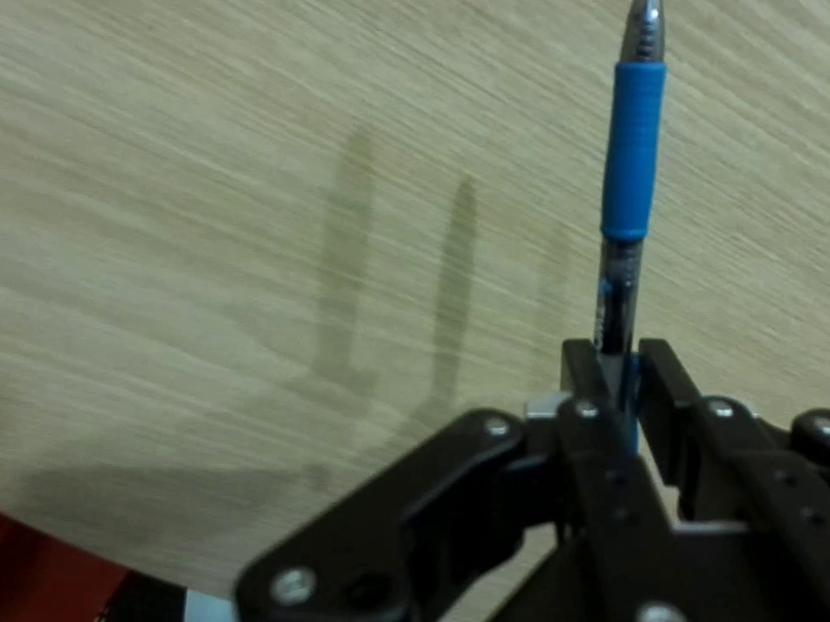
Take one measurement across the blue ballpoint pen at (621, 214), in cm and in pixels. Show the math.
True span ≈ 1.1 cm
Edge pixels: (601, 213), (649, 217)
Span in the image = √((649 − 601)² + (217 − 213)²) = 48 px
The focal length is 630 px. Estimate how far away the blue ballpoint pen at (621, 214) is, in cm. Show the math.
Distance from the camera = focal length × true span ÷ span in the image = 630 × 1.1 ÷ 48 = 14.4 cm
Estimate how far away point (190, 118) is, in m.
0.191
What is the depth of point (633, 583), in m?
0.074
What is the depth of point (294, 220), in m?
0.214
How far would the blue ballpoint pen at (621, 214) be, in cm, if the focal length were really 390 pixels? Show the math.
Distance from the camera = focal length × true span ÷ span in the image = 390 × 1.1 ÷ 48 = 8.9 cm
